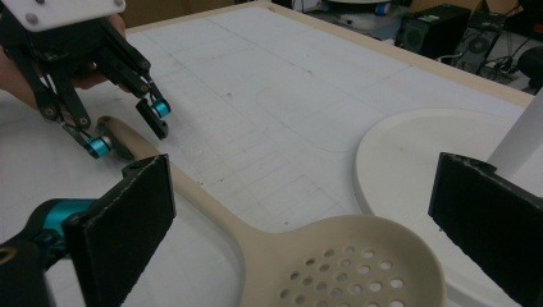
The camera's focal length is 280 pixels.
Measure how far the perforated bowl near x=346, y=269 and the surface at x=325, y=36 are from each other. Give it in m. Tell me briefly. Around 0.428 m, point to point.
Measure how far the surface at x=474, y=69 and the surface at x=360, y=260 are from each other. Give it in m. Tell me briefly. Around 1.706 m, point to point.
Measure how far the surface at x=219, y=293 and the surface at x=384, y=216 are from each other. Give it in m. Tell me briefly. Around 0.120 m, point to point.
